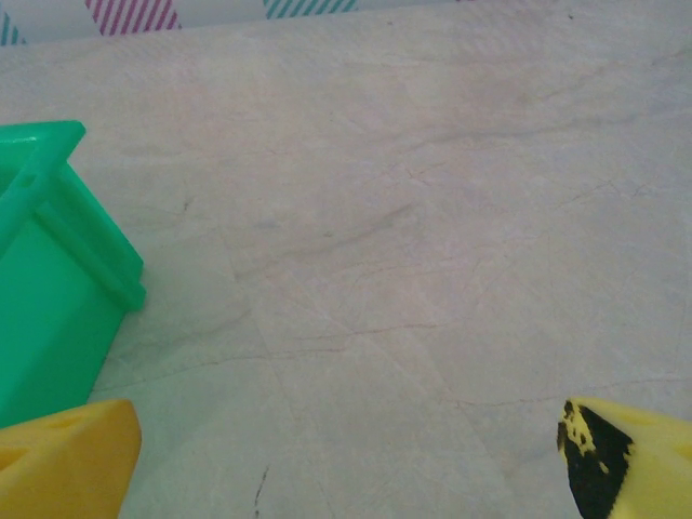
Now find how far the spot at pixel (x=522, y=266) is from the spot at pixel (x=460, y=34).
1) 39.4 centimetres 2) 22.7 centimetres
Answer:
2
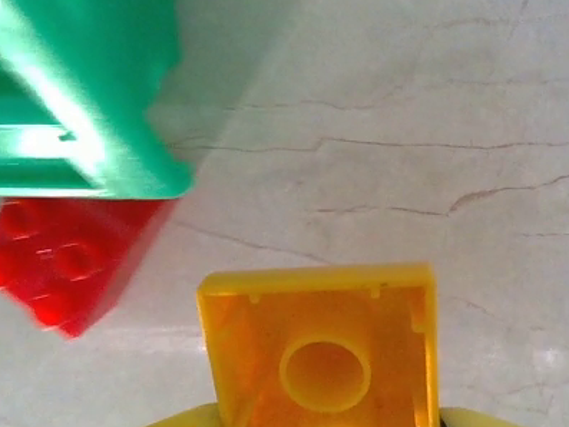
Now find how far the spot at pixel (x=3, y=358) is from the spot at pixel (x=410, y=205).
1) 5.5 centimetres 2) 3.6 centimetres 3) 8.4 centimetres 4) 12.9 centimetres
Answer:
4
